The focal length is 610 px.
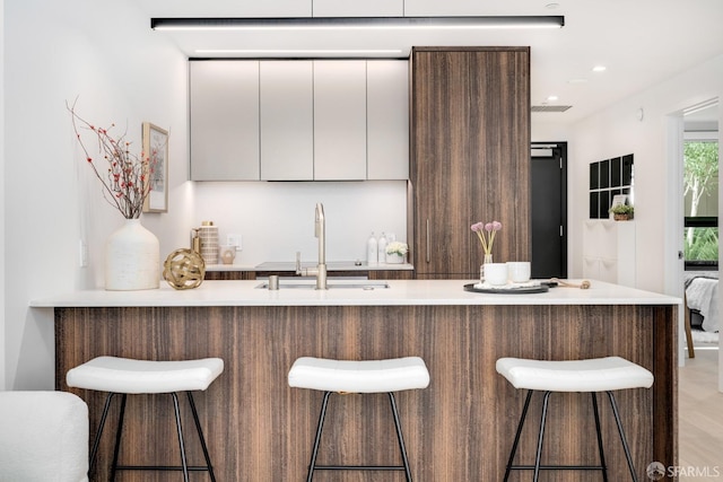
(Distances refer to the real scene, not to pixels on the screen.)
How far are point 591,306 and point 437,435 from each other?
0.86m

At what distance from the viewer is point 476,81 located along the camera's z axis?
4.28 metres

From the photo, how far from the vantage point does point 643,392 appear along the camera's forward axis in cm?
261

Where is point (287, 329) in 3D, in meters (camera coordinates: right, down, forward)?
(-0.32, 0.38, 2.61)

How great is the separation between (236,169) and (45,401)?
3007 mm

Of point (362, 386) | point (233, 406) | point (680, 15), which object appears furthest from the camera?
point (680, 15)

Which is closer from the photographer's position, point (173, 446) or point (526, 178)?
point (173, 446)

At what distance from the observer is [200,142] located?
461cm

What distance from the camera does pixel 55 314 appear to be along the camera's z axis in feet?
8.52

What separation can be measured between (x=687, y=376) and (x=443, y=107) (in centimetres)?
302

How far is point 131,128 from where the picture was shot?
345cm

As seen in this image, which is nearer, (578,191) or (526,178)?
(526,178)

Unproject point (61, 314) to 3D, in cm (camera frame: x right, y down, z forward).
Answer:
(-127, 31, 260)

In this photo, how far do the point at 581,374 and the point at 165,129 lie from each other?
3035mm

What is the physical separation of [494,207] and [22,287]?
2.95m

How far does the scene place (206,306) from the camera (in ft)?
8.45

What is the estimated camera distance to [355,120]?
15.2 ft

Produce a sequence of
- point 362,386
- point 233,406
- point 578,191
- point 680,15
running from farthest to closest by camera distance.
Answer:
point 578,191 > point 680,15 > point 233,406 > point 362,386

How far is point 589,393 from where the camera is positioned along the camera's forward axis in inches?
103

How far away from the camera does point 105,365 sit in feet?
7.62

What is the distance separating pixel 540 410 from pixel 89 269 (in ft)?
7.14

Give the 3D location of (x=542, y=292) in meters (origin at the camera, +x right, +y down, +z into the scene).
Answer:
(0.78, 0.22, 2.62)
